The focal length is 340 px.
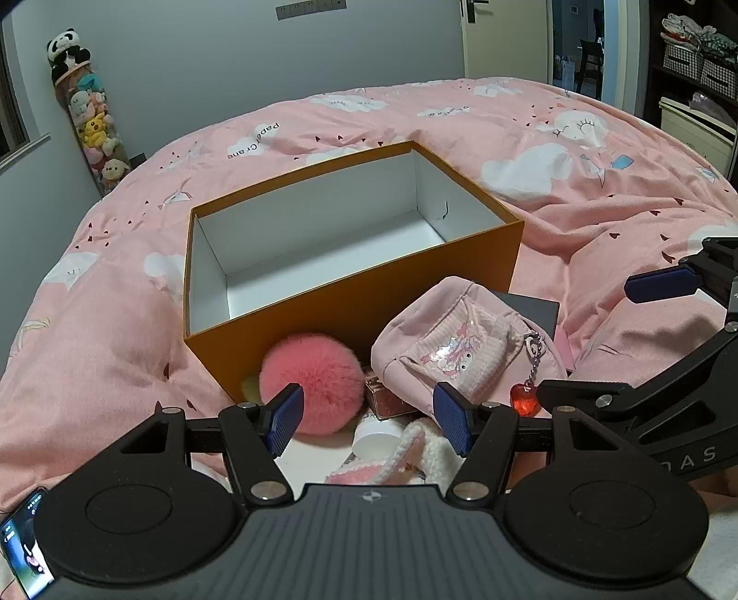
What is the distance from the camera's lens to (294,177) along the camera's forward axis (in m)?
0.387

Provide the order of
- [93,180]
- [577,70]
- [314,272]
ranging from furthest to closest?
1. [577,70]
2. [93,180]
3. [314,272]

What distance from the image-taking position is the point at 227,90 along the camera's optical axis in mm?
1707

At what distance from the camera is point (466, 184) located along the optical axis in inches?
13.33

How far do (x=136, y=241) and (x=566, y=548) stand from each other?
1.827ft

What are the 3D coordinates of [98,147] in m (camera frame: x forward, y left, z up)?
(1.451, 1.688, 0.996)

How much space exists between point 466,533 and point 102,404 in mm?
277

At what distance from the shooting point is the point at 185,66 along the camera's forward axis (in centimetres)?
149.7

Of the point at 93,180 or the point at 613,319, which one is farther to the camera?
the point at 93,180

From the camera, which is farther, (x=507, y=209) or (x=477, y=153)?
(x=477, y=153)

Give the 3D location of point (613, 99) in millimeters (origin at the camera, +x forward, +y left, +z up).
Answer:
(2283, -2404, 2052)

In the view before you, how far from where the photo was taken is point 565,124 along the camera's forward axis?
632 millimetres

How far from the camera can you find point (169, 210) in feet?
2.037

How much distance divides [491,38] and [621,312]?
251.0 cm

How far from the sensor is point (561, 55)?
3.441 metres

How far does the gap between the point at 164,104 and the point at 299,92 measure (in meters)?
0.890

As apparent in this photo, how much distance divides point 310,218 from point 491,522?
16.99 inches

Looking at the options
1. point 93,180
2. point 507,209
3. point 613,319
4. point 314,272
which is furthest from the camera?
point 93,180

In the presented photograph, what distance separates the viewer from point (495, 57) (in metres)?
1.865

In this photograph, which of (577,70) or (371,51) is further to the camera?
(577,70)

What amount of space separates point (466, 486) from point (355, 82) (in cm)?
236.9

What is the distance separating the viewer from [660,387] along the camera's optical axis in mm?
87

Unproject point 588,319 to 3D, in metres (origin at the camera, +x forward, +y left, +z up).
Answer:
(0.290, -0.215, -0.011)
